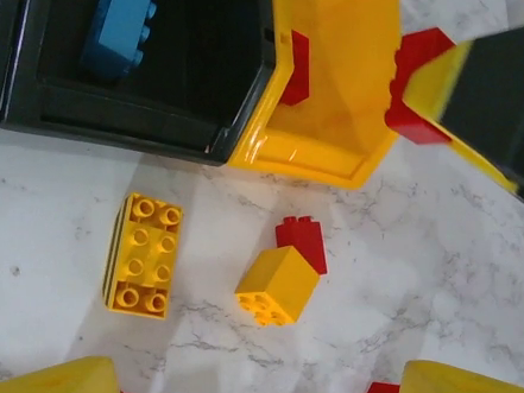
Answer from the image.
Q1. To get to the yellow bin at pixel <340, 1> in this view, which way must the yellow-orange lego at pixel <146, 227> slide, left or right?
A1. Right.

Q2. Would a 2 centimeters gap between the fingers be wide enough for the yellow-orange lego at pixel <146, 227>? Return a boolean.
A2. False

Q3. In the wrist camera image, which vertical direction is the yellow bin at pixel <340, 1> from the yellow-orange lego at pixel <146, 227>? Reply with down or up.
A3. Up.

